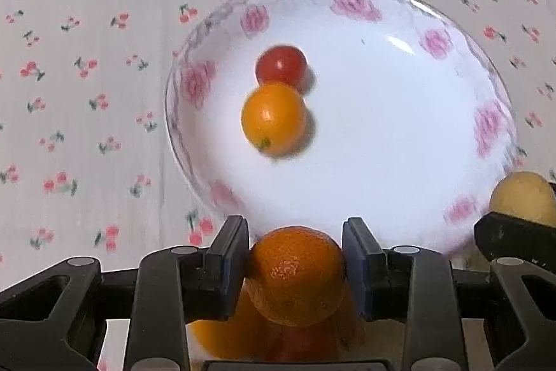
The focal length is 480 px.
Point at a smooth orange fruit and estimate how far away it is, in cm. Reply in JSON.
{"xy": [273, 118], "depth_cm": 23.3}
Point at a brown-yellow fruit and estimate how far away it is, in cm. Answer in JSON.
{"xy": [524, 196], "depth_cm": 15.4}
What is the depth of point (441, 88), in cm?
28.0
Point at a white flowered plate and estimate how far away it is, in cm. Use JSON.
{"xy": [411, 147], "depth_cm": 26.2}
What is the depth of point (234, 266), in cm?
11.7
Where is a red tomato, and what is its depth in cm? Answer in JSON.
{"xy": [284, 64], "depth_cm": 25.5}
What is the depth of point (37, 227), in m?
0.215
